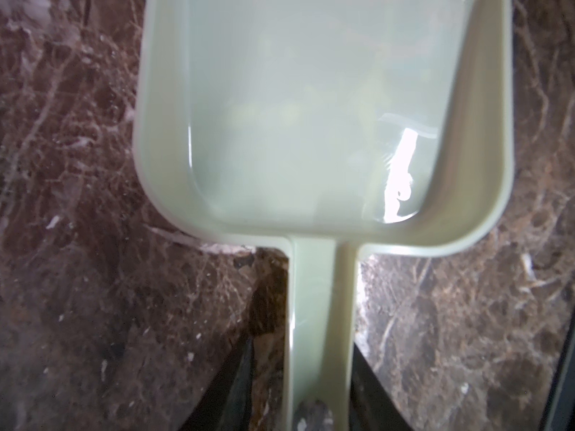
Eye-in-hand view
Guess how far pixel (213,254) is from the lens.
99 mm.

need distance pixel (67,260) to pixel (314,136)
109 mm.

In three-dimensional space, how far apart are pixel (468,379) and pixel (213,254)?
118 mm.

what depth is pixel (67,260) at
98 mm.

